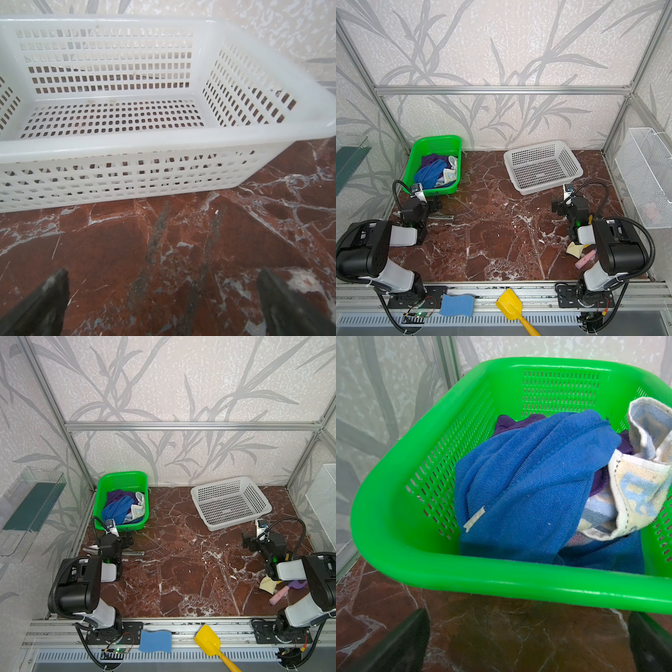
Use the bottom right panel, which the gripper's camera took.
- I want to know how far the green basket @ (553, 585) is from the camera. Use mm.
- ~86 millimeters.
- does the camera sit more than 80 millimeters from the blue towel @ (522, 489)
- Yes.
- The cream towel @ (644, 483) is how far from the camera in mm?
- ~169 millimeters.
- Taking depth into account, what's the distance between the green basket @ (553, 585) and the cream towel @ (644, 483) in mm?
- ~144 millimeters.
